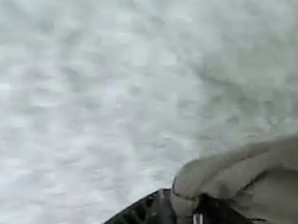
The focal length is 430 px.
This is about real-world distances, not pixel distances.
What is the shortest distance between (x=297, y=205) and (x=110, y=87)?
69 millimetres

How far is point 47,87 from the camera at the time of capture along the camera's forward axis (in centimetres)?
13.6

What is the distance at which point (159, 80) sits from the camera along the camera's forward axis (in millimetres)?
134

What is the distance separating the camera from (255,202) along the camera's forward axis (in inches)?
5.27

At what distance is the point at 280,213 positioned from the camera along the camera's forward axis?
0.434 feet

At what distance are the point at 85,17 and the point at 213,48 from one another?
0.04 metres

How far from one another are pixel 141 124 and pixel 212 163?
1.01 inches

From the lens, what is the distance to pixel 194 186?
0.436 feet

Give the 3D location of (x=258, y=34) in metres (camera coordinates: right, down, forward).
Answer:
(0.033, -0.023, 0.128)

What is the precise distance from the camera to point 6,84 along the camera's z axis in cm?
13.7

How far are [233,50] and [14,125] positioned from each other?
7.2 cm

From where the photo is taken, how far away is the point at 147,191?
14.8cm

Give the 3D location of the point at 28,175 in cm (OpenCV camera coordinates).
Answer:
(-4.1, 2.1, 15.1)

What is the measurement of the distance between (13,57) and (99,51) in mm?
25

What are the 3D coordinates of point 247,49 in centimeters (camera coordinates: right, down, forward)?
(3.0, -1.9, 12.9)

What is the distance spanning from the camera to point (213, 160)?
13.6 cm

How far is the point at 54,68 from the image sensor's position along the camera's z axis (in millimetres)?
134
